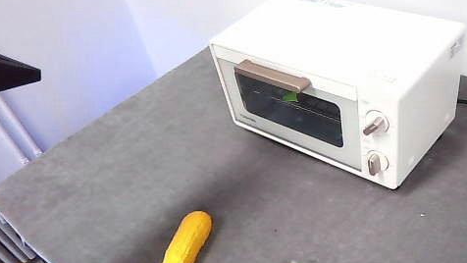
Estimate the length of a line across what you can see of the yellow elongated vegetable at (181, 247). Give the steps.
True span ~ 4.7 cm
Edge pixels: (169, 241), (197, 256)
Span in the image = sqrt((197 - 169)**2 + (256 - 241)**2) = 32 px
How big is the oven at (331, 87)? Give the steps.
True span ~ 42.4 cm
Edge pixels: (215, 66), (456, 111)
Span in the image = sqrt((456 - 215)**2 + (111 - 66)**2) = 245 px
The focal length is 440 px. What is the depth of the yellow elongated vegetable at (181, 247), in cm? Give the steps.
Distance from the camera = focal length * true span / span in the image = 440 * 4.7 / 32 = 64.6 cm
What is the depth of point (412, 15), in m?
0.694
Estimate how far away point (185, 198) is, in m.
0.782
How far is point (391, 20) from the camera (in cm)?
69.4
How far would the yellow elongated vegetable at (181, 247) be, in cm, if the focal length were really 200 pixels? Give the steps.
Distance from the camera = focal length * true span / span in the image = 200 * 4.7 / 32 = 29.4 cm
